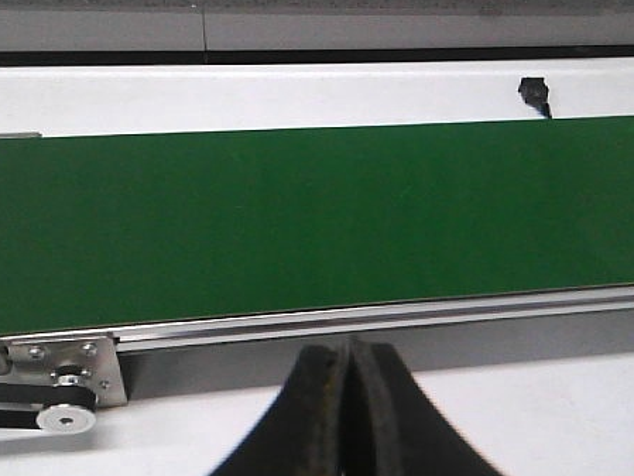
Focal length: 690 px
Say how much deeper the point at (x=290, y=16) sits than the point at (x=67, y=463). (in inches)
9.0 inches
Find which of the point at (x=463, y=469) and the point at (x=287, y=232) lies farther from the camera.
The point at (x=287, y=232)
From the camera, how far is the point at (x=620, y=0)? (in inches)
24.1 inches
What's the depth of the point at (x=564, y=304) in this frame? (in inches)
15.2 inches
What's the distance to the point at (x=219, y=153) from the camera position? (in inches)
17.4 inches
